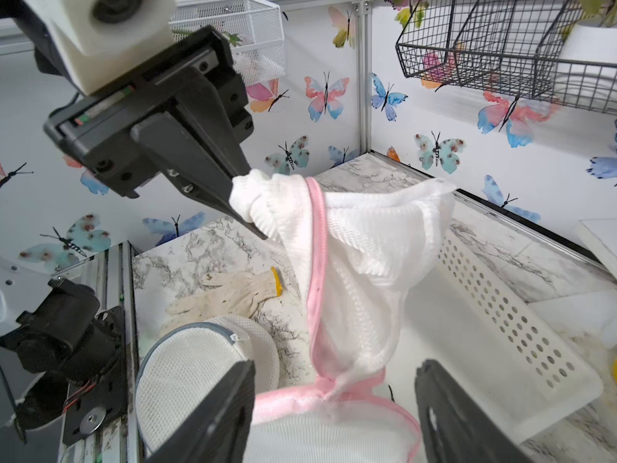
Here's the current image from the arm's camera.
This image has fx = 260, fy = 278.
- What distance separates point 78,140 from the camera? (Unit: cm)
- Maybe 12.1 cm.
- Quick one: point 545,242 or point 54,115, which is farther out from the camera?
- It's point 545,242.
- Estimate the camera's range to point 309,55. (Unit: cm)
- About 66.7 cm.
- Out of point 560,211 and point 389,103, which one is the farther away?
- Point 389,103.
- Please tell me the depth of point 418,348 as seen from the camera. (Unit: cm)
- The camera is 36.7 cm from point 418,348.
